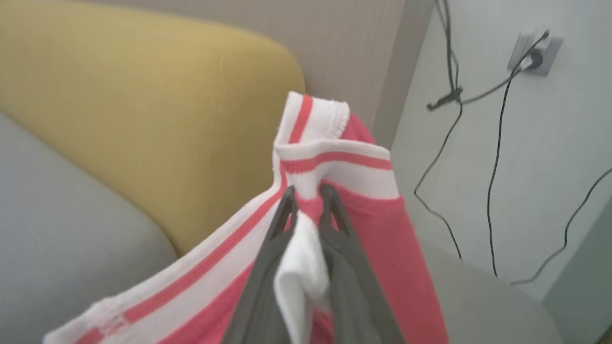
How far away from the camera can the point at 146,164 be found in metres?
0.559

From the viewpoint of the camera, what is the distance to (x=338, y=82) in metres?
0.660

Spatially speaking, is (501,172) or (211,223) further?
(501,172)

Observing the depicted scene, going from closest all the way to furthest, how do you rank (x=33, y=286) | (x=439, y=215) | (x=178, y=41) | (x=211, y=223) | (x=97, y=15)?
1. (x=33, y=286)
2. (x=178, y=41)
3. (x=211, y=223)
4. (x=97, y=15)
5. (x=439, y=215)

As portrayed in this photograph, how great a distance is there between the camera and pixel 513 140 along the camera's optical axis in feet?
2.199

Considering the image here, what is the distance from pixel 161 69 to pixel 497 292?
26.74 inches

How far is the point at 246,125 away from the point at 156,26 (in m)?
0.274

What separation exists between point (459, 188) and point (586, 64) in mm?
369

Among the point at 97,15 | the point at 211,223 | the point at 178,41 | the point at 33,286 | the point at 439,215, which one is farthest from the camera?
the point at 439,215

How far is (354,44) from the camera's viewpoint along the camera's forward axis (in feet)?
2.027

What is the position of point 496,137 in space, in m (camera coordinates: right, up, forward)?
(0.453, 0.082, 0.690)

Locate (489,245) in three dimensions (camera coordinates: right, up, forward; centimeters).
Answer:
(48.5, -19.5, 77.0)

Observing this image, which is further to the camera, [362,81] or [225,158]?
[362,81]

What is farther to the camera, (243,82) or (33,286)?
(243,82)

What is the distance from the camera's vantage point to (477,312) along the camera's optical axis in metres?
0.431

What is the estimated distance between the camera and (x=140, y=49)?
53.2 centimetres

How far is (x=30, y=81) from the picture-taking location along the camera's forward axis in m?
0.746

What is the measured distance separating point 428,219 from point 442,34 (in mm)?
490

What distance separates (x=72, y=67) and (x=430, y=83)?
2.712ft

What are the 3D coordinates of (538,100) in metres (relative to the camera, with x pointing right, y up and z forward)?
(0.504, 0.155, 0.621)

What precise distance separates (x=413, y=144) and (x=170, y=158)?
610 mm

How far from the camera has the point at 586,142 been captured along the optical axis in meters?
0.594

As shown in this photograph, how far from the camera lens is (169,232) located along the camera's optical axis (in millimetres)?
589
